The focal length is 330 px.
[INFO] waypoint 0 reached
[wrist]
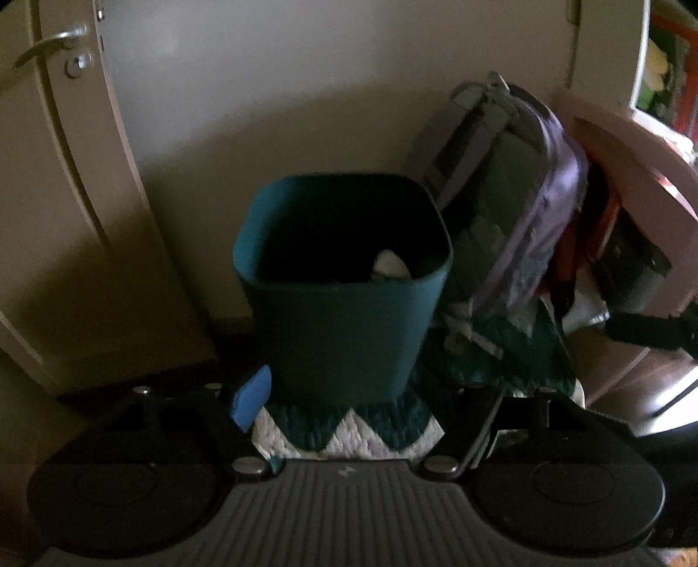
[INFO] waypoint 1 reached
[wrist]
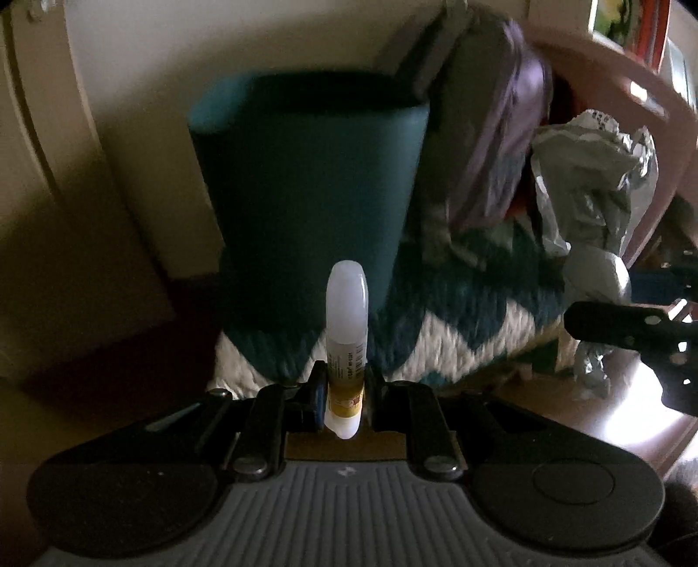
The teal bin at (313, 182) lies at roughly 26 cm from the camera.
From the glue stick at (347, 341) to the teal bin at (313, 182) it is 18 cm.
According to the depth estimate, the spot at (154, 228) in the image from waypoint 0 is 62 cm from the camera.
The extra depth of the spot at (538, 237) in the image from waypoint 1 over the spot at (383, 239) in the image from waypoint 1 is 24 cm.
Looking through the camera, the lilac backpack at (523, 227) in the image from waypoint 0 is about 42 cm away.
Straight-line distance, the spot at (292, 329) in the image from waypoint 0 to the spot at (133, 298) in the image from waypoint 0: 62 cm.
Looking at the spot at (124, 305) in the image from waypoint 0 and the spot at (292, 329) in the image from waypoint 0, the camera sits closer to the spot at (292, 329) in the image from waypoint 0.
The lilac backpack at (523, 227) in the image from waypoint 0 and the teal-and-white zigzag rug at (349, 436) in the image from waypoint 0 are 40 cm apart.
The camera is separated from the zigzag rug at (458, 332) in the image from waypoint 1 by 43 cm.
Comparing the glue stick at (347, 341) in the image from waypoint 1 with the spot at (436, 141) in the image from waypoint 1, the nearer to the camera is the glue stick at (347, 341) in the image from waypoint 1.
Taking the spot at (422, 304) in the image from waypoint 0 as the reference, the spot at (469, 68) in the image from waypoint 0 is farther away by 21 cm.
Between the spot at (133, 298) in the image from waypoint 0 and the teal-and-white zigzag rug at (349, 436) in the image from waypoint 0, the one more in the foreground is the teal-and-white zigzag rug at (349, 436) in the image from waypoint 0.
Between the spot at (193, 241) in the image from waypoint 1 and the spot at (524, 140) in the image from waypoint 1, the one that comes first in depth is the spot at (524, 140) in the image from waypoint 1.
